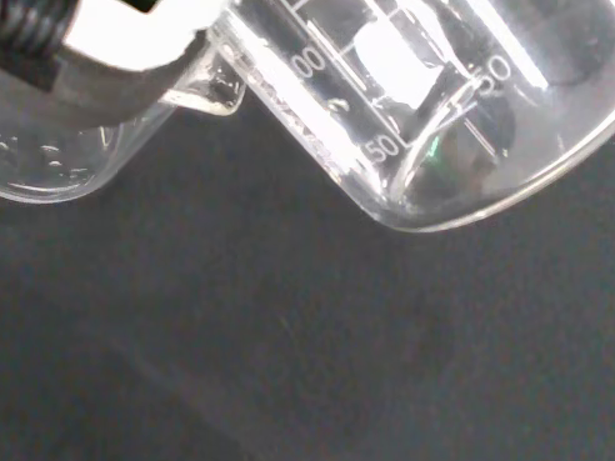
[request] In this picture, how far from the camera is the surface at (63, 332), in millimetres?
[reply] Seen from the camera, the surface at (63, 332) lies at a depth of 239 mm.
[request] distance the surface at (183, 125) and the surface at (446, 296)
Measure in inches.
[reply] The distance separating the surface at (183, 125) and the surface at (446, 296) is roughly 5 in.
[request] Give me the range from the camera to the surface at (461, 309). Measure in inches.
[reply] The distance from the camera to the surface at (461, 309) is 13 in.
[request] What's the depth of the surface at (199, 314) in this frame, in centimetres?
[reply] The surface at (199, 314) appears at a camera distance of 26 cm.
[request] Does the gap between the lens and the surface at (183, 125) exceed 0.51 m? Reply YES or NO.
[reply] NO
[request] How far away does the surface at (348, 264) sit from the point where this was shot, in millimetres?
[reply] From where the picture was taken, the surface at (348, 264) is about 301 mm away.
